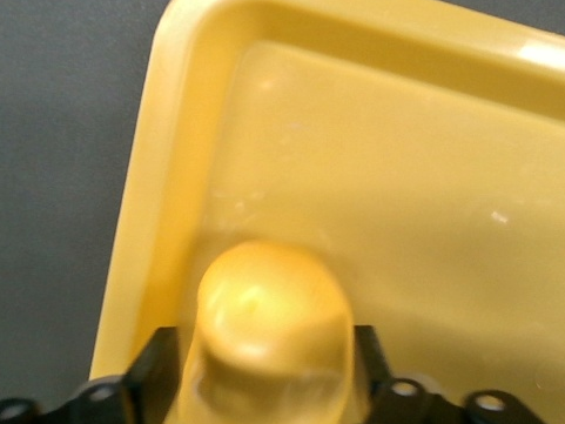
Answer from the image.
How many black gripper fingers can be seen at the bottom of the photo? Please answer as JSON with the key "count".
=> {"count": 2}
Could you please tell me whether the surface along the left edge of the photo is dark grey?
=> Yes, the surface along the left edge is dark grey.
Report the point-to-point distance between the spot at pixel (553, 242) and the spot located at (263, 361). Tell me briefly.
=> About 5.0 inches apart.
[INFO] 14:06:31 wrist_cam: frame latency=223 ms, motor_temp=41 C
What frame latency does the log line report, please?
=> 223 ms
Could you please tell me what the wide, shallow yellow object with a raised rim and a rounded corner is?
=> A plastic tray
